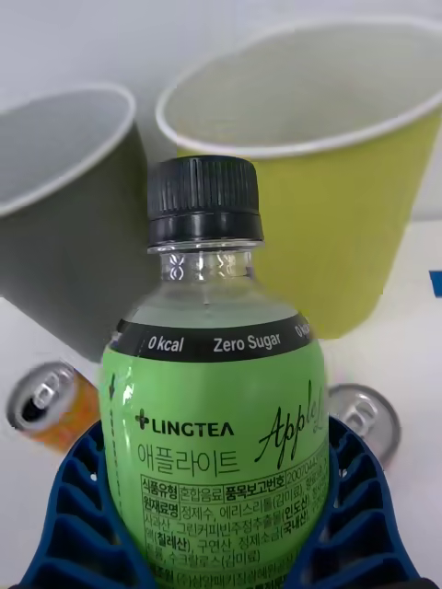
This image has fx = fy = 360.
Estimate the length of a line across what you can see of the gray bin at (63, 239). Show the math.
Actual span ≈ 26.7 cm
Edge pixels: (79, 89), (79, 352)
Apparent span = 352 − 89 = 263 px
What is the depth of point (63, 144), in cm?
37.5
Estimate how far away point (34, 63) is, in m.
0.36
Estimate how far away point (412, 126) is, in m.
0.19
